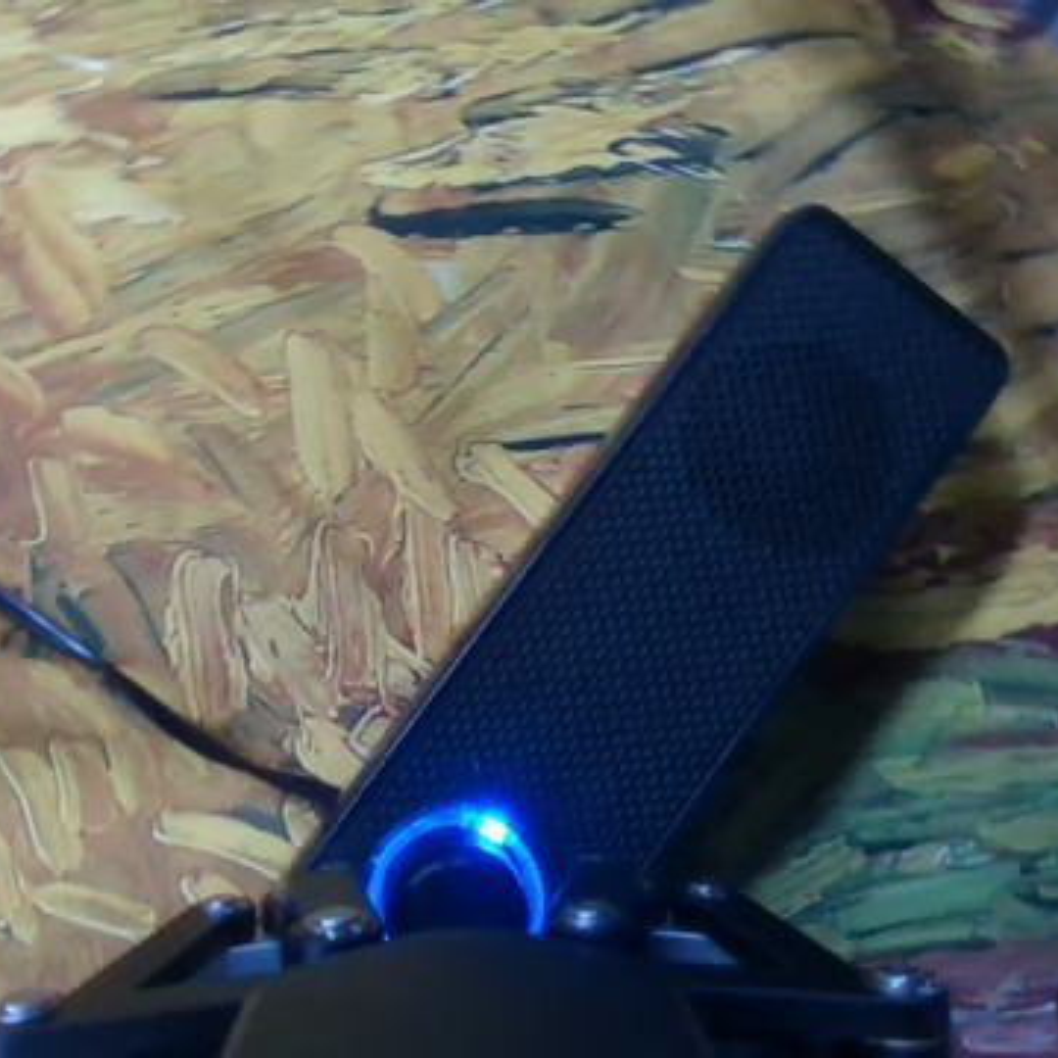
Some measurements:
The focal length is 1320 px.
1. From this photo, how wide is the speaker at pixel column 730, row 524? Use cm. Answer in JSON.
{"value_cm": 5.6}
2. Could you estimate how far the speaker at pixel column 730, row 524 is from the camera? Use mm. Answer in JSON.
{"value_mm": 265}
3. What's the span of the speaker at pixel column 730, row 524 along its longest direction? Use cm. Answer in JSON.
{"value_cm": 14.1}
